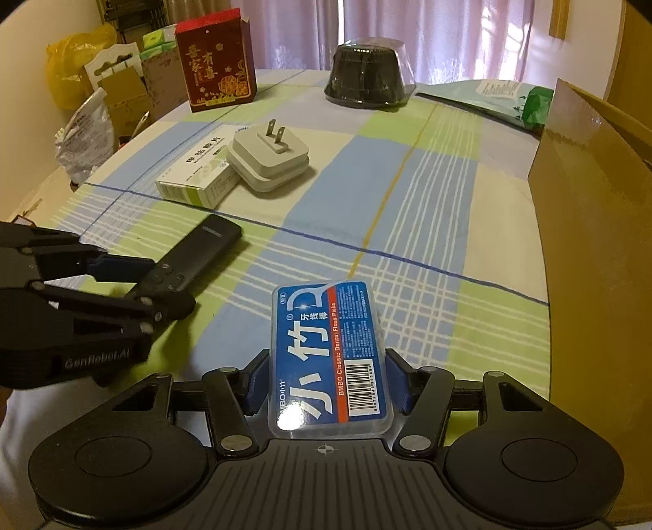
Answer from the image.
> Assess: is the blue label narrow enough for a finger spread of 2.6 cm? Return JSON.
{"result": false}
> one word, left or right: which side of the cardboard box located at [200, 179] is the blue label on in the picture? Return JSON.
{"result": "right"}
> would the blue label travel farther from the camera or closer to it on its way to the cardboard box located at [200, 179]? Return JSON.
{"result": "farther"}
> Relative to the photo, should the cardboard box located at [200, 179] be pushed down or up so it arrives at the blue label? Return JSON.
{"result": "down"}
